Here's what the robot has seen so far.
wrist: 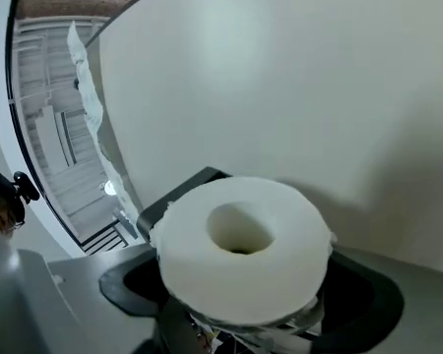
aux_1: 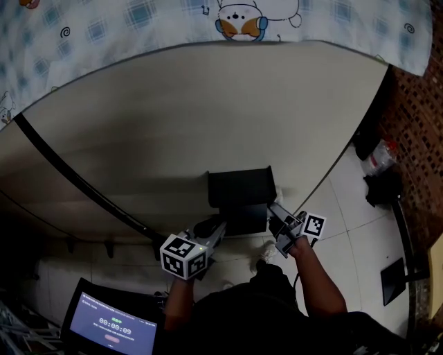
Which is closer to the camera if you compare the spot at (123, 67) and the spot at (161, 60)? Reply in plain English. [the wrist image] the spot at (161, 60)
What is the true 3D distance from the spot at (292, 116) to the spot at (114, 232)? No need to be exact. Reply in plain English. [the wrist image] About 406 centimetres.
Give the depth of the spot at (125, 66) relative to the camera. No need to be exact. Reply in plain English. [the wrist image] Roughly 19 centimetres.
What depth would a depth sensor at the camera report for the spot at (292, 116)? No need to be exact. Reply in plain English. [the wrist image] Somewhere near 9 centimetres.
